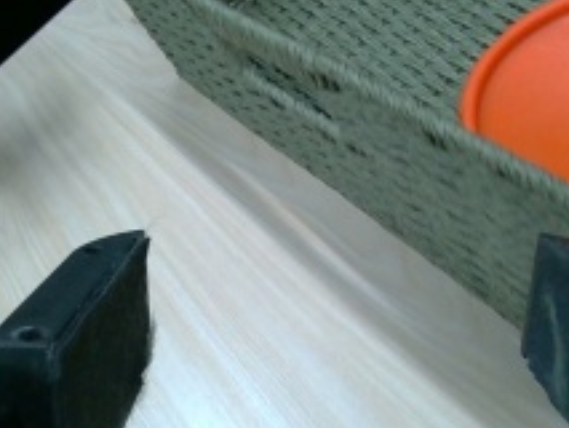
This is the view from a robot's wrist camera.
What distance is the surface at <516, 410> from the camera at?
About 0.235m
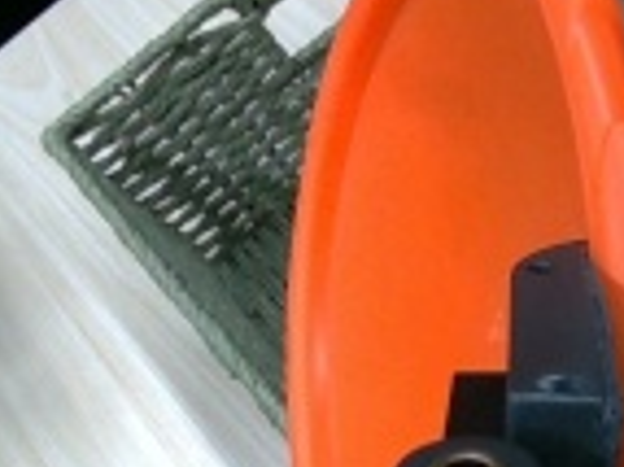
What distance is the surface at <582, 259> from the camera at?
About 0.095m
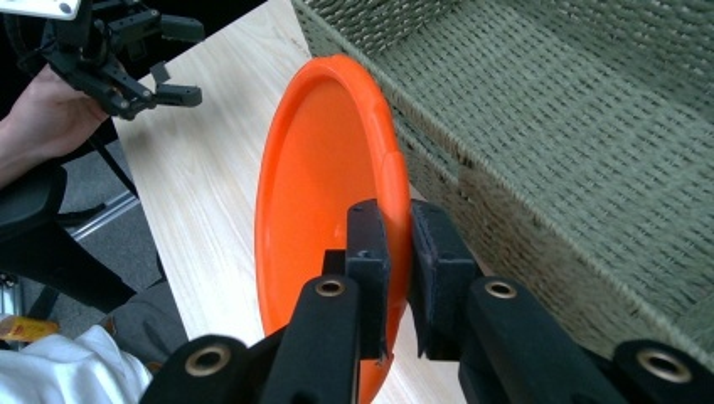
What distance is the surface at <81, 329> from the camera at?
About 1.228m
